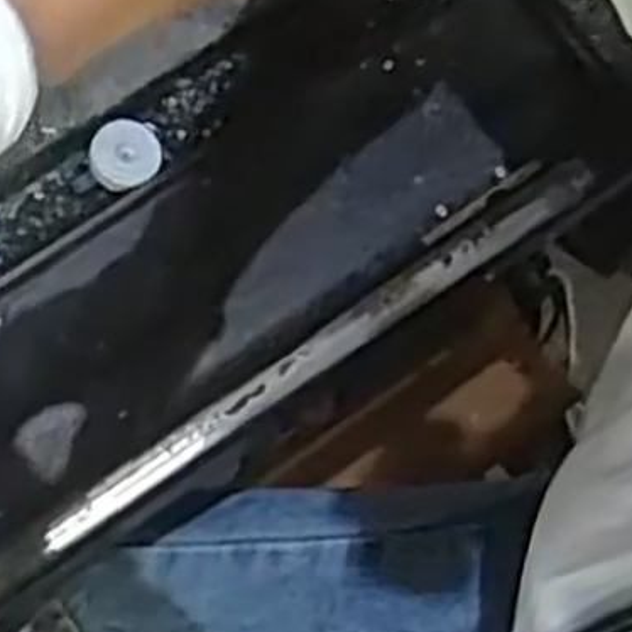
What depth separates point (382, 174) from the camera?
1.841 ft

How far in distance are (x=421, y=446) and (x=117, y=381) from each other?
420 millimetres

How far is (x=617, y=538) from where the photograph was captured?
12.21 inches

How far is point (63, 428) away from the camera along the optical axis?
52.4cm

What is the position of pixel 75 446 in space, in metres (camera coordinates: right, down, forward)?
(-0.100, 0.055, 0.522)

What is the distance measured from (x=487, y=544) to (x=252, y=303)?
0.155 m

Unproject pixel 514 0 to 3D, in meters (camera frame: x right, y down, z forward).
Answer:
(0.091, -0.144, 0.570)

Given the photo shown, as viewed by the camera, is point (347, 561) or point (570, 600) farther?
point (347, 561)

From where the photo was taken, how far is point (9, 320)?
53.2 cm

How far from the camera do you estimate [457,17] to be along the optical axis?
1.872ft

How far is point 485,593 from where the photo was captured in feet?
1.823

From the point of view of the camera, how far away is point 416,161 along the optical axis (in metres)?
0.562

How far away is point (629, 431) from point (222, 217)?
271mm

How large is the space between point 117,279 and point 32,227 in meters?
0.044

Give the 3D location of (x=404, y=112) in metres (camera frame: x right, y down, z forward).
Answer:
(0.040, -0.092, 0.565)

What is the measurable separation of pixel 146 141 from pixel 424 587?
23.2cm

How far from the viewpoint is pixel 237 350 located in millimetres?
541

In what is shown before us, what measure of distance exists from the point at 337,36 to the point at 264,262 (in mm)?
112

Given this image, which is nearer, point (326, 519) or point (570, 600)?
point (570, 600)

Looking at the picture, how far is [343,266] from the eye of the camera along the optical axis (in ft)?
1.794

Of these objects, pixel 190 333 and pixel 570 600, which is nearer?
pixel 570 600
